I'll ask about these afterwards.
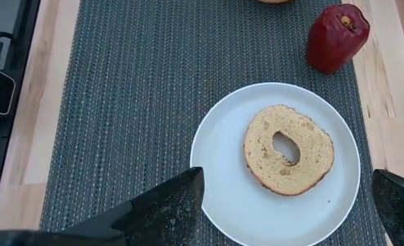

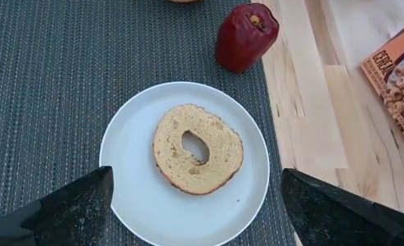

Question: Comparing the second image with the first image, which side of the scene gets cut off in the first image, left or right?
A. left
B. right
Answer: B

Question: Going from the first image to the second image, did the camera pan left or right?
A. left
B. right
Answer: B

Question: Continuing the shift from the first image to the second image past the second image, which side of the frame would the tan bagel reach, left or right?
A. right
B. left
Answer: B

